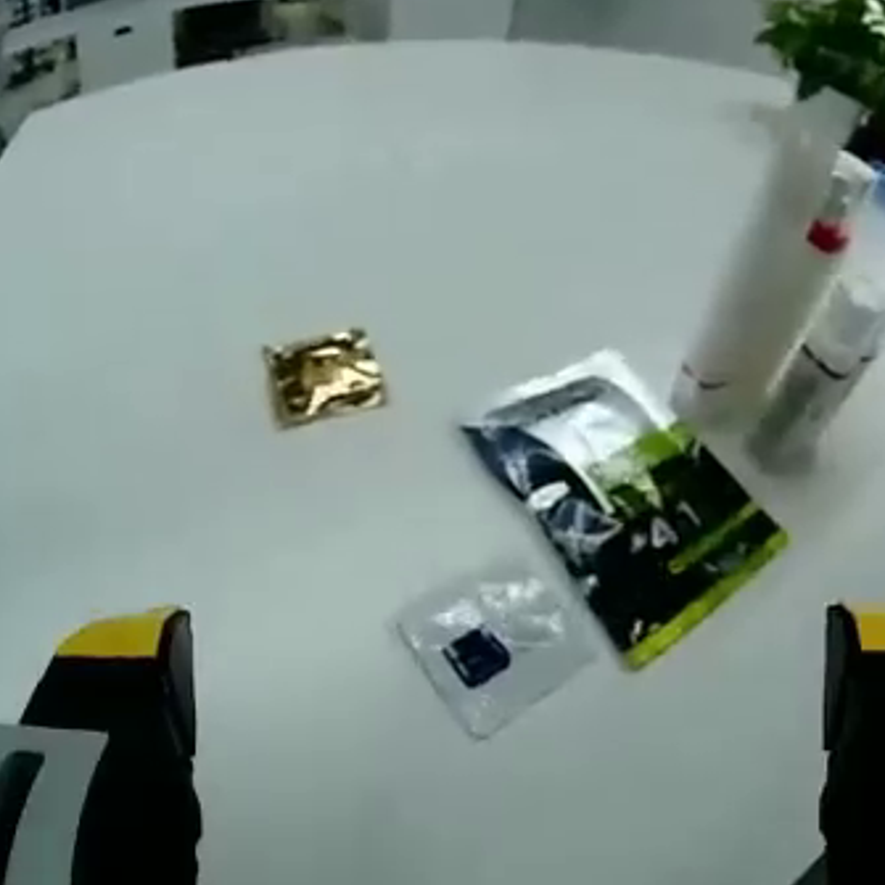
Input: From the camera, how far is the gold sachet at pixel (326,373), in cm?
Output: About 30.8 centimetres from the camera.
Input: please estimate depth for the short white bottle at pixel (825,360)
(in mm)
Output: 240 millimetres, roughly.
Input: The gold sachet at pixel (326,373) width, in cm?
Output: About 6.4 centimetres, judging by the image.
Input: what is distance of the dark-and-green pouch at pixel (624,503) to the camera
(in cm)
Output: It's roughly 26.8 centimetres from the lens.
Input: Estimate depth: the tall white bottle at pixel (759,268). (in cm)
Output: Around 23.9 centimetres.
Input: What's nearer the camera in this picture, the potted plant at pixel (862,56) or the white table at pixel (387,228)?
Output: Looks like the white table.
